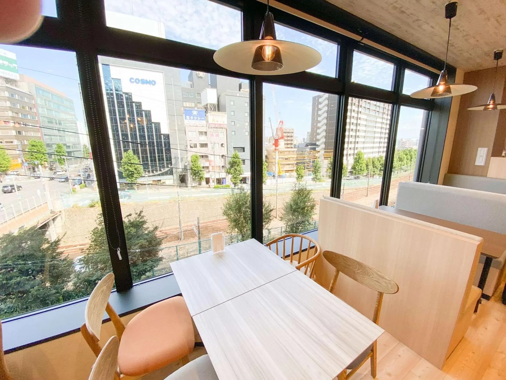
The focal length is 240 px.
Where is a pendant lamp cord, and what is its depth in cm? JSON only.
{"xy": [447, 44], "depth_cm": 224.2}
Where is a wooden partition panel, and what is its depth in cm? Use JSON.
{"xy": [409, 265], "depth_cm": 150.7}
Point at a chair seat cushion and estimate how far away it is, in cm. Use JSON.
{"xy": [156, 338], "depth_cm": 128.1}
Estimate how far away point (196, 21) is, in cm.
158.7
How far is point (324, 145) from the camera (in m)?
2.390
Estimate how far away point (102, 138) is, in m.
1.374
